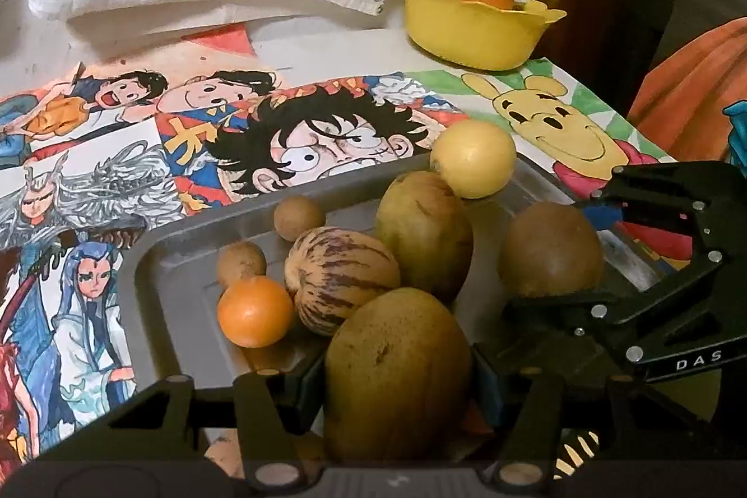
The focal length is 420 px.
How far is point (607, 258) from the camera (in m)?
0.268
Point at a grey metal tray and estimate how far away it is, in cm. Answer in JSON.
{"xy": [171, 267], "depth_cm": 20.7}
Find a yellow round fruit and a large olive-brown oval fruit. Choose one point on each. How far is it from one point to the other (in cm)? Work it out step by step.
Yellow round fruit: at (474, 157), depth ≈ 26.0 cm
Large olive-brown oval fruit: at (397, 376), depth ≈ 11.8 cm
Gap in the image plane ≈ 10.9 cm
Depth gap = 26.0 - 11.8 = 14.2 cm
Straight-line distance = sqrt(gap in the image plane^2 + depth gap^2) = sqrt(10.9^2 + 14.2^2) = 17.9 cm
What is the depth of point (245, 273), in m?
0.187
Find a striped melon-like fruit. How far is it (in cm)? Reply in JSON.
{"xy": [339, 280], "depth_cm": 16.9}
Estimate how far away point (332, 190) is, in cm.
25.9
